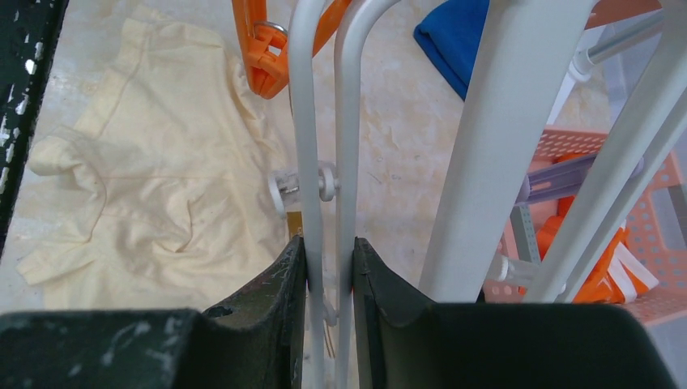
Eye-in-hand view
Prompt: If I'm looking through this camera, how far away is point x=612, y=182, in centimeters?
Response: 12.4 centimeters

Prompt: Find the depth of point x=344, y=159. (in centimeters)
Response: 10.7 centimeters

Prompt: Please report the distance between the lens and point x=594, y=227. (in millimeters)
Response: 135 millimeters

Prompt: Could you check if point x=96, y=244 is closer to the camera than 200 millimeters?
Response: No

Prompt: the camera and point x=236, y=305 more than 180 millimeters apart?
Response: No

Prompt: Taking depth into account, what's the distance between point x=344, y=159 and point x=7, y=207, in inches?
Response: 10.8 inches

